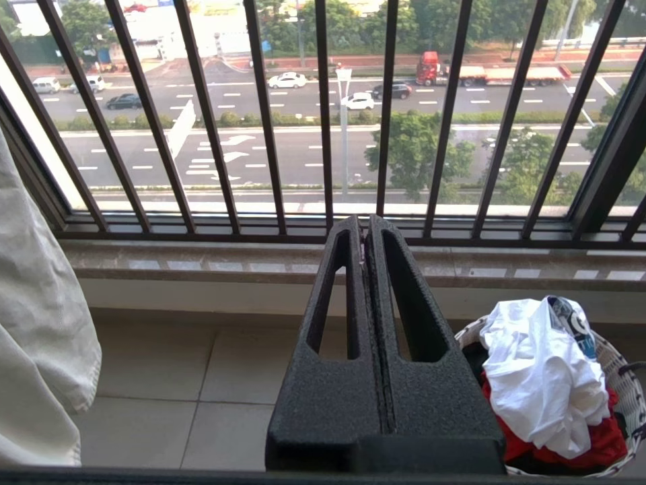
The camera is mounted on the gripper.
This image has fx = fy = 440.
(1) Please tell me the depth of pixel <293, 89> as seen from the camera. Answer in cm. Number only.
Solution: 92.0
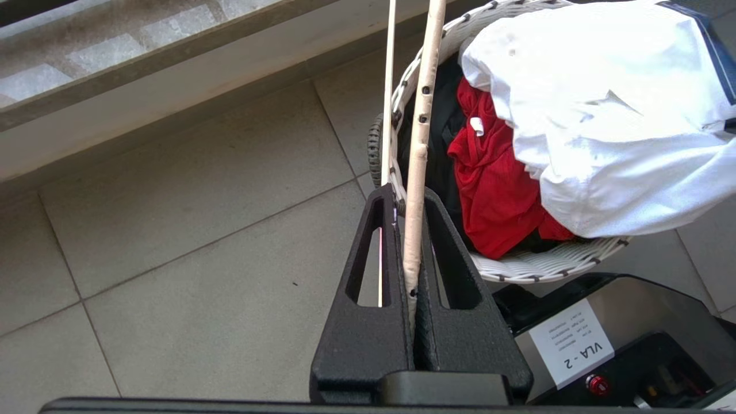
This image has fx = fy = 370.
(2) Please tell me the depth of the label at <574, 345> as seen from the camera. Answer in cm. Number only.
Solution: 53.6
